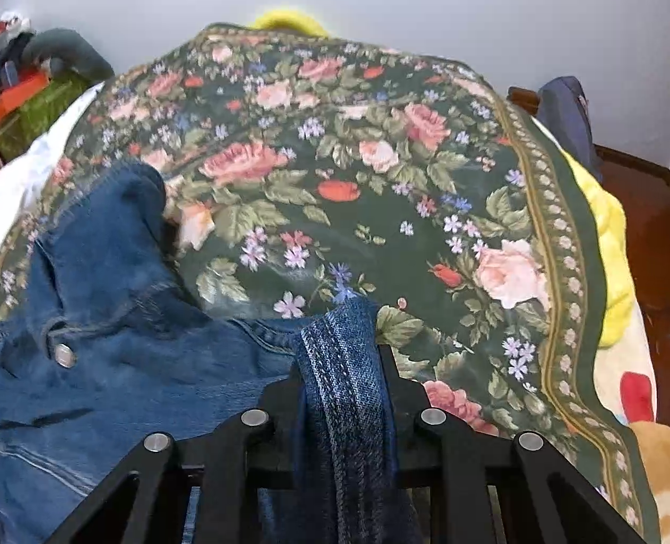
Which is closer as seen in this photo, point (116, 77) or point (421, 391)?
point (421, 391)

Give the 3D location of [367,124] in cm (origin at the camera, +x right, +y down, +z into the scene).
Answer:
(2.9, -13.2, 27.1)

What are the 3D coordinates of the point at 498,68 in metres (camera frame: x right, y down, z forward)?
(0.633, -0.796, 0.980)

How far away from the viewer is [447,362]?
0.493ft

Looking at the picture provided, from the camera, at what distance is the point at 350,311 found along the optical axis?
0.111 metres

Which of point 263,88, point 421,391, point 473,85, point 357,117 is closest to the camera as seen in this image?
point 421,391

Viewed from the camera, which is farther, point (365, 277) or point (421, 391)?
point (365, 277)

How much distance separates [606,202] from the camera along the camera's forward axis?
0.230 meters

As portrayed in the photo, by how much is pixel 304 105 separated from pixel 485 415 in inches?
15.10

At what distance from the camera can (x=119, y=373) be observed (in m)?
0.151

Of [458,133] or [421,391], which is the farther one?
[458,133]

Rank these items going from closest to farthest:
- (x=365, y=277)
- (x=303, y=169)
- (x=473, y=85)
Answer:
(x=365, y=277)
(x=303, y=169)
(x=473, y=85)

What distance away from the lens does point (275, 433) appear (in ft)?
0.241

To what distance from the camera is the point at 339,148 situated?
25.4cm

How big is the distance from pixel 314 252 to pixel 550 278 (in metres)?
0.167

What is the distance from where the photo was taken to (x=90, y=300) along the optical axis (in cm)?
15.3

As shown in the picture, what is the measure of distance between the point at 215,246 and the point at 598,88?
159.5 cm

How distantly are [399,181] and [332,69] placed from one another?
0.263 m

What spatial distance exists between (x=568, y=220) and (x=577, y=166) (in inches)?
3.78

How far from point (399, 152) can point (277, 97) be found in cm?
22.5

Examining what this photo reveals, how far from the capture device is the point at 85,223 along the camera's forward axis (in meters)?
0.149

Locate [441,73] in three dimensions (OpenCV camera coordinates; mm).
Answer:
(134, -254, 346)

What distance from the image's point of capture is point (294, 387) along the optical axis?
94 millimetres
